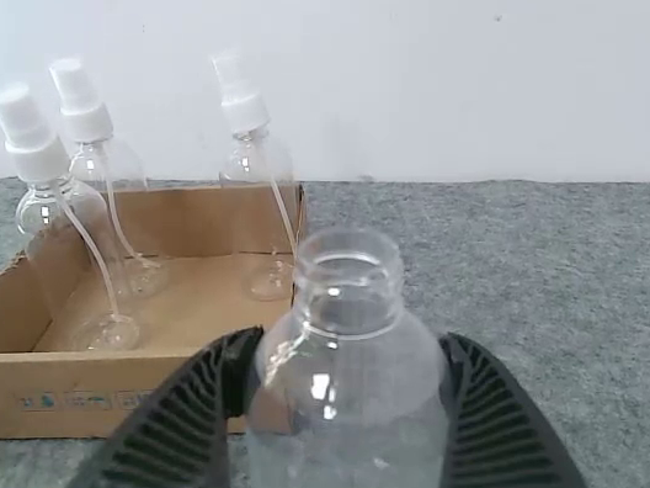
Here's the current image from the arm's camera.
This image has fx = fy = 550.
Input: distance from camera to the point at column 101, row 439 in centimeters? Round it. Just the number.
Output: 27
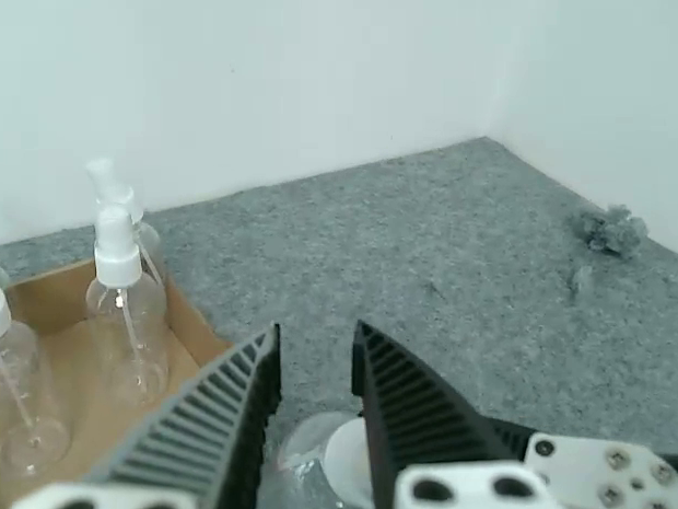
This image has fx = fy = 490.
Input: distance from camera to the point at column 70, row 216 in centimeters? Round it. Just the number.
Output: 47
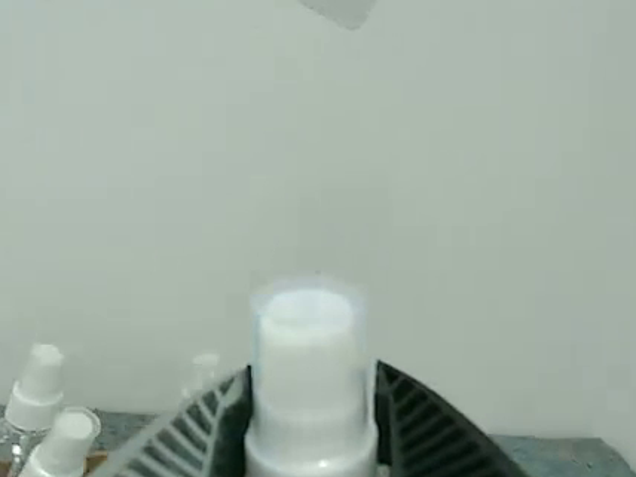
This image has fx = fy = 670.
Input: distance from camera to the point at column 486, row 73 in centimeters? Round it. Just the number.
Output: 58
